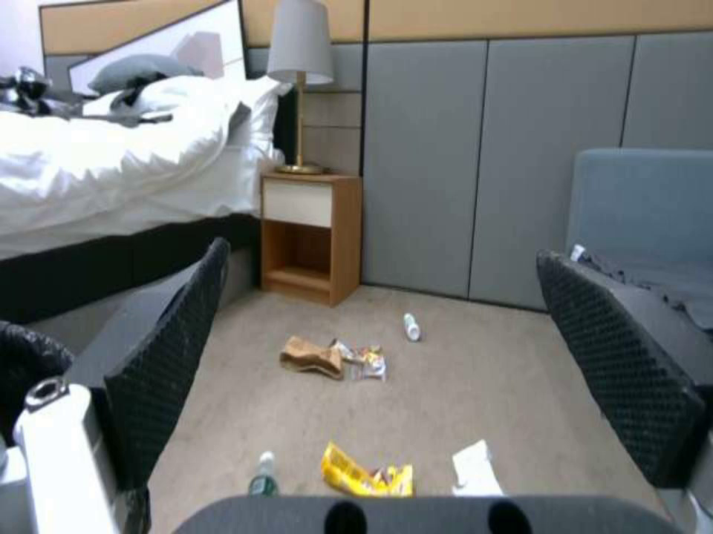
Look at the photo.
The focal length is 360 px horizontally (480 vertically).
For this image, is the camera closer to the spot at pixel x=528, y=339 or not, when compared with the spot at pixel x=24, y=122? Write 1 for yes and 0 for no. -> 0
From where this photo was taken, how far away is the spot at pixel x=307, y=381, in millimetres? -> About 1031 millimetres from the camera.
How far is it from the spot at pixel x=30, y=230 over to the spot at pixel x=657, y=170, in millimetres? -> I'd say 1839 millimetres.
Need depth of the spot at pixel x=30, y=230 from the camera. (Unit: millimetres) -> About 759 millimetres.
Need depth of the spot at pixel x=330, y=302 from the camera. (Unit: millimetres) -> Roughly 1549 millimetres from the viewpoint.
